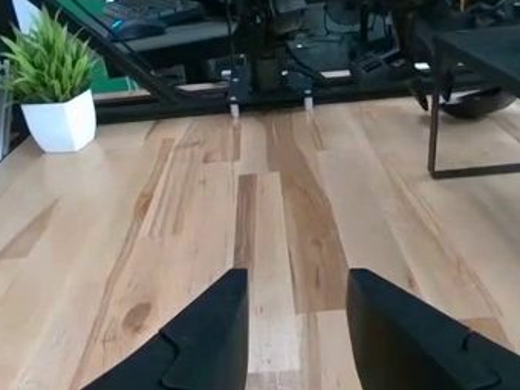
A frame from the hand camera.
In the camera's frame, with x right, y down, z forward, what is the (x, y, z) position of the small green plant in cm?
(-24.5, -17.5, 58.3)
